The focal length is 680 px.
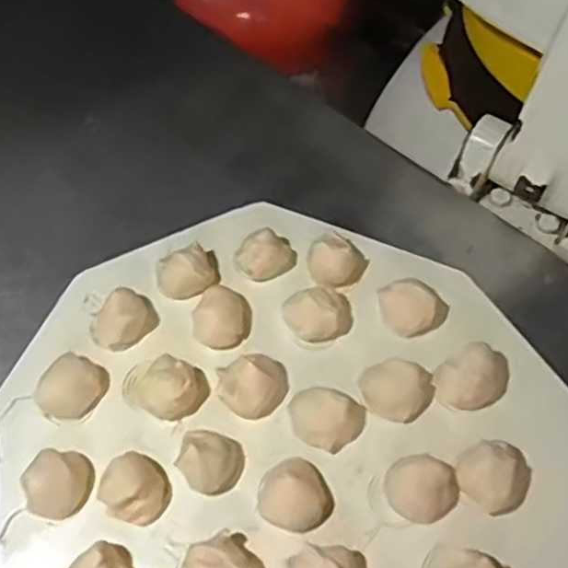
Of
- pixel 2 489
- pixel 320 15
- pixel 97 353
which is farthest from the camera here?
pixel 320 15

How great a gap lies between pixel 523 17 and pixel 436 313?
264 millimetres

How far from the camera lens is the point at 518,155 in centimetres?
61.8

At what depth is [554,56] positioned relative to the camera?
547mm

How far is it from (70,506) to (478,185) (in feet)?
1.484

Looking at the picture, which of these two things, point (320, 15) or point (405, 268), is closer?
point (405, 268)

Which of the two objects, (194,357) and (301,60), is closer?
(194,357)

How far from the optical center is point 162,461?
1.737ft

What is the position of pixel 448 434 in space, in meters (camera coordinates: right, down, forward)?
(0.130, 0.117, 0.576)

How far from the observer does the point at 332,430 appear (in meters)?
0.525

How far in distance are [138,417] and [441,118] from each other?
481mm

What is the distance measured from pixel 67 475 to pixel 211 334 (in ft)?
0.493

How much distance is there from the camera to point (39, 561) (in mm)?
498

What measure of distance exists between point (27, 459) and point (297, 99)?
17.46 inches

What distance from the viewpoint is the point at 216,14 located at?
1.063 meters

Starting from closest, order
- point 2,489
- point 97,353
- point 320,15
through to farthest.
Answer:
point 2,489, point 97,353, point 320,15

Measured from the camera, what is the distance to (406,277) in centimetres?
59.6

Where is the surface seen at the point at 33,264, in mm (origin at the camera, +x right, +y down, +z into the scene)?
(-232, -20, 616)

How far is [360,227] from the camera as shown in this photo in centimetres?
62.9

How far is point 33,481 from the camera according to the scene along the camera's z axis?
49.9cm

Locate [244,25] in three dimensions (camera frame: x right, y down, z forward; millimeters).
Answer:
(-65, -422, 1063)

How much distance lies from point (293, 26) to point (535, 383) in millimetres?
709
